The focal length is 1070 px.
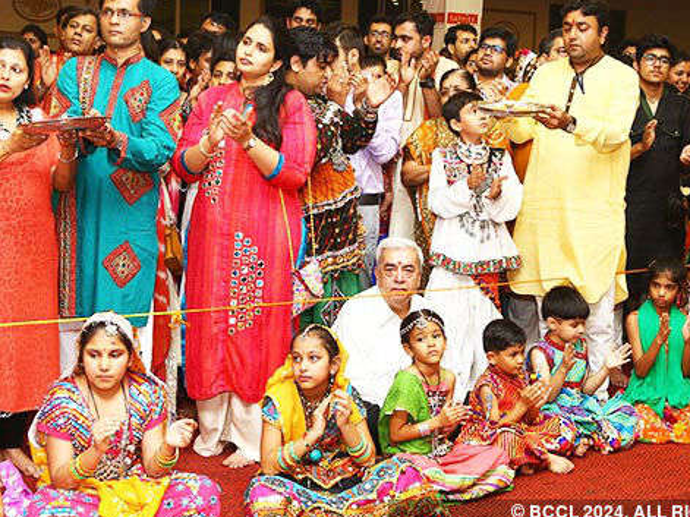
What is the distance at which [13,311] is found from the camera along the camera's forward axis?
11.3 feet

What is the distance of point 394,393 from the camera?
11.9 ft

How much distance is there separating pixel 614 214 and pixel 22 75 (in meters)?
2.33

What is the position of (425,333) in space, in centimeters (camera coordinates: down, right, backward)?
(25, 27, -363)

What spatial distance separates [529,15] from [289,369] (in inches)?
710

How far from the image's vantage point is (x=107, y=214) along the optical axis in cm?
375

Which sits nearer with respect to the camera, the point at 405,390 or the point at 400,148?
the point at 405,390

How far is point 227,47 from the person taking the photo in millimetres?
4390

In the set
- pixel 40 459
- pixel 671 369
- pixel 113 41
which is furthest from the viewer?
pixel 671 369

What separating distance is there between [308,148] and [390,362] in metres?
0.81

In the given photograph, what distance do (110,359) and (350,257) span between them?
4.33 feet

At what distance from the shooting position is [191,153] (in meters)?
3.75

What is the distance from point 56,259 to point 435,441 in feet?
4.65

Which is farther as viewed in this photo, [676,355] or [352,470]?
[676,355]

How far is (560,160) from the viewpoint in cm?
430

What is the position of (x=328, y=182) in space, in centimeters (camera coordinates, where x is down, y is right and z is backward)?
(-29, -6, -407)

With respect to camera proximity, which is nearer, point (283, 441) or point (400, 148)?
point (283, 441)

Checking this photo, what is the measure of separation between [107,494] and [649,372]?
2348 millimetres

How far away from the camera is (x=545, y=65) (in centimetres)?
447

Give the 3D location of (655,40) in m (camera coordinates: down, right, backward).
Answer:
(-1.00, 1.43, -4.90)

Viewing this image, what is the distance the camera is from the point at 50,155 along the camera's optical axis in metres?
3.54

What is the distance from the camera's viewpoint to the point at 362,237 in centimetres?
427

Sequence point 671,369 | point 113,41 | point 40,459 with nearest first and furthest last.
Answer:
point 40,459
point 113,41
point 671,369
